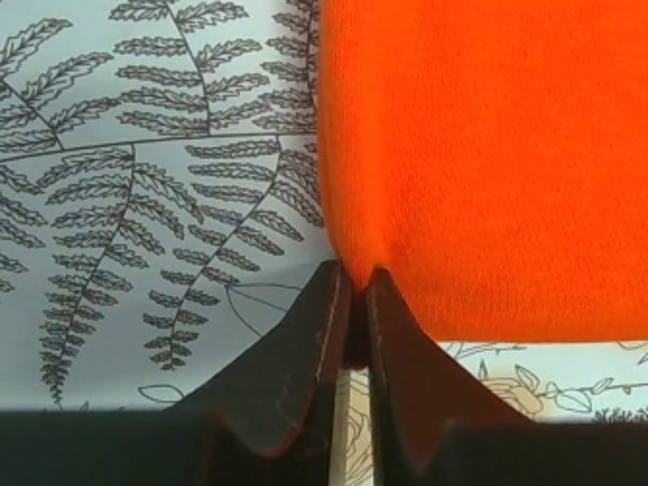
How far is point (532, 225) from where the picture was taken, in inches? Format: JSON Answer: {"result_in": 5.7}
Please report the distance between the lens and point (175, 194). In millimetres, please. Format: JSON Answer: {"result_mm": 137}
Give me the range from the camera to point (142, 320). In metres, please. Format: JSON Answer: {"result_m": 0.149}
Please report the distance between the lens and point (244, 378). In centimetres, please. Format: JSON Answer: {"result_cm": 9.1}
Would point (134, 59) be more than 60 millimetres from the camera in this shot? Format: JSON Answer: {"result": true}
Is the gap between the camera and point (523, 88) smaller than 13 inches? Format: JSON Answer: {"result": true}
